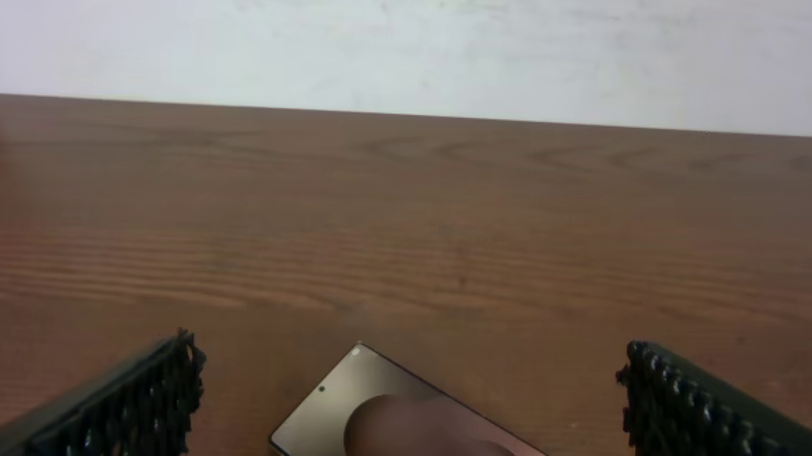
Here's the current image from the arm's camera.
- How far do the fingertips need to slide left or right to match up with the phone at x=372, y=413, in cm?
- From here, 2.7 cm left.
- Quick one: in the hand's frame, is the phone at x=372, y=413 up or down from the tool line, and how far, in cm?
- The gripper should go 14.0 cm down.
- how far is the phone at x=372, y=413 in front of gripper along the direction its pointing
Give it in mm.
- Around 102 mm forward.
